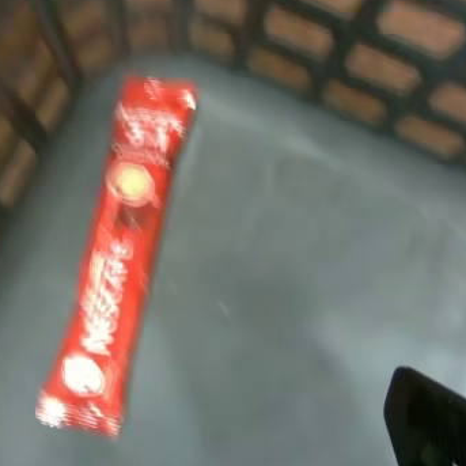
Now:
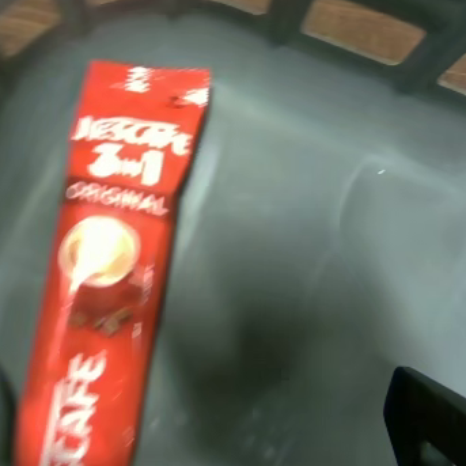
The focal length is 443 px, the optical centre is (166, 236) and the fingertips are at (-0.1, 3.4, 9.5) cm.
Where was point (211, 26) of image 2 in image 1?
[197, 63]
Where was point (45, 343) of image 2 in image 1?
[99, 230]
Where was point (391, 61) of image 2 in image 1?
[297, 86]
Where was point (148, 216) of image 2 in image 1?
[158, 166]
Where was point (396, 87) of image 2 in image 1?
[301, 101]
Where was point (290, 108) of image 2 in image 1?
[242, 112]
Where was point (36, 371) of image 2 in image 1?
[92, 249]
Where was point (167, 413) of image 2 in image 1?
[165, 281]
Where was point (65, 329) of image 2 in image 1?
[110, 226]
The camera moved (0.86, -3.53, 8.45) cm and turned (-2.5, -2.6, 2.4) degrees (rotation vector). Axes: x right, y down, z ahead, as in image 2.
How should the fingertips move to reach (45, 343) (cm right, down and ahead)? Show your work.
Match in image 1: (99, 230)
Lens distortion: small
Without the rotation = (99, 230) rotated by (2.5, 2.6, -2.4) degrees = (119, 213)
Disparity in y = 213 - 343 = -130 px
Pixels from centre = 213 - 236 = -23 px
Depth = (focal length * move down - pixels from centre * move ahead) / disparity = (443 * (-3.53) - (-23) * 8.45) / (-130) = (-1563.79 - (-194.35)) / (-130) = -1369.44 / (-130) = 10.5 cm
Right of the camera = (x - centre x) * depth / focal length = (45 - 166) * 10.5 / 443 = -2.9 cm
Down from the camera = (y - centre y) * depth / focal length = (343 - 236) * 10.5 / 443 = 2.5 cm
Offset = (right, down, depth) - fingertips = (-2.9, 2.5, 10.5) - (-0.1, 3.4, 9.5) = (-2.8, -0.9, 1.0) cm
Is that point where the fingertips would close? maybe
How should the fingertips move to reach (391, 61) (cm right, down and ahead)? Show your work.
Match in image 1: (297, 86)
Lens distortion: small
Without the rotation = (297, 86) rotated by (2.5, 2.6, -2.4) degrees = (314, 56)
Disparity in x = 314 - 391 = -77 px
Pixels from centre = 314 - 166 = 148 px
Depth = (focal length * move right - pixels from centre * move ahead) / disparity = (443 * 0.86 - 148 * 8.45) / (-77) = (380.98 - 1250.6) / (-77) = -869.62 / (-77) = 11.3 cm
Right of the camera = (x - centre x) * depth / focal length = (391 - 166) * 11.3 / 443 = 5.7 cm
Down from the camera = (y - centre y) * depth / focal length = (61 - 236) * 11.3 / 443 = -4.5 cm
Offset = (right, down, depth) - fingertips = (5.7, -4.5, 11.3) - (-0.1, 3.4, 9.5) = (5.8, -7.9, 1.8) cm
Is that point where the fingertips would close? no
